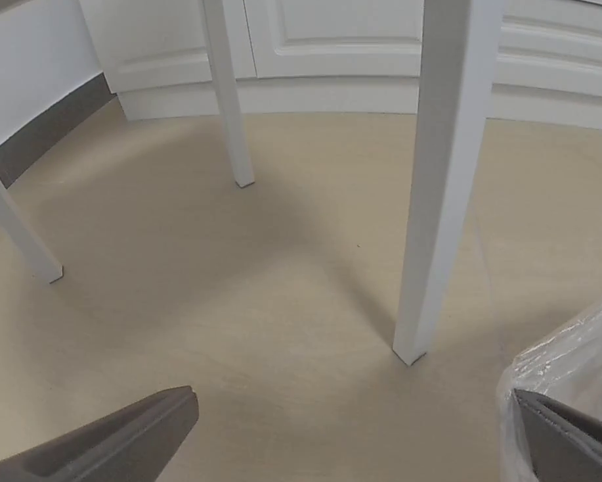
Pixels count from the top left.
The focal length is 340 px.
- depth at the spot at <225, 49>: 39.2 centimeters
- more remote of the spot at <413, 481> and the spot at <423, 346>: the spot at <423, 346>
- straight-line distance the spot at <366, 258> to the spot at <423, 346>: 14.5 centimeters
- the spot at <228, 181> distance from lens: 55.8 centimeters
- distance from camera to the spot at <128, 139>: 74.6 centimeters
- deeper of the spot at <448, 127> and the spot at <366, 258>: the spot at <366, 258>
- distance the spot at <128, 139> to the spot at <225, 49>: 47.0 centimeters
